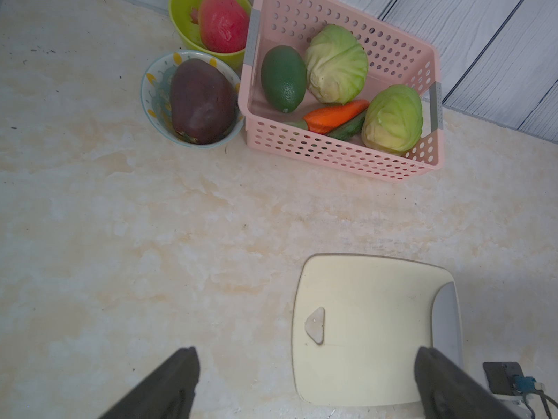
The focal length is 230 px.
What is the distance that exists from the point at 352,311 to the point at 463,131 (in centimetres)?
42.3

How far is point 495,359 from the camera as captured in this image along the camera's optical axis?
1.213ft

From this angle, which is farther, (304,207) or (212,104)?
(304,207)

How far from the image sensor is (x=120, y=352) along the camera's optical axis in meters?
0.270

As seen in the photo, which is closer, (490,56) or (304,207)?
(304,207)

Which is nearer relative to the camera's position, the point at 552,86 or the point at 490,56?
the point at 490,56

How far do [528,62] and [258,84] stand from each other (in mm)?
485

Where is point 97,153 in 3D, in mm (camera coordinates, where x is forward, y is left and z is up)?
(308, 222, 64)

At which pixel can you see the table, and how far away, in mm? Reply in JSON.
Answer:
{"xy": [102, 217], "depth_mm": 294}

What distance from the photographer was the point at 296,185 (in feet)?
1.164

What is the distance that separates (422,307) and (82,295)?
18.09 inches

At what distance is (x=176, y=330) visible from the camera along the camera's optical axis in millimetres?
285

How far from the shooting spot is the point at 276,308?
0.313 meters

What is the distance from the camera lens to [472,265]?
1.310 ft

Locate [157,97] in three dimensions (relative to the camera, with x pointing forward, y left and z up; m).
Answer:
(0.298, 0.145, 0.125)

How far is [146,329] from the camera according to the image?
27.9 centimetres

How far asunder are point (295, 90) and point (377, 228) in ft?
0.769

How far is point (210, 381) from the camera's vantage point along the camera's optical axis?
0.920ft
